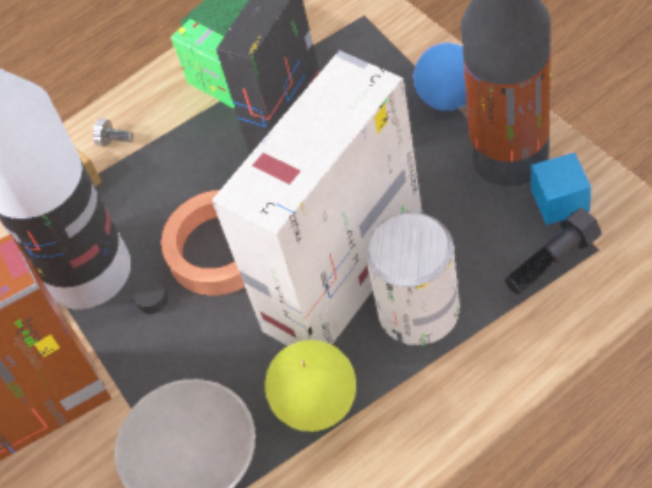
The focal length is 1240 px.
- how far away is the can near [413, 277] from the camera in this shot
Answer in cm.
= 102.5
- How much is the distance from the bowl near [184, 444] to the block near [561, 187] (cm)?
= 41.0
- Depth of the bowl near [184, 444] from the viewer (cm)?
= 109.0
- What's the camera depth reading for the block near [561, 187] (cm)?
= 113.3
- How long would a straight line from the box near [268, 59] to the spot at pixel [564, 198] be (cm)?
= 29.8
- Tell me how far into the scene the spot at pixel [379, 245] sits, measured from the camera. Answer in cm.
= 104.7
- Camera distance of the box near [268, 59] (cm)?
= 113.3
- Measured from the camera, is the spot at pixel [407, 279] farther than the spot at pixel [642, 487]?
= Nope
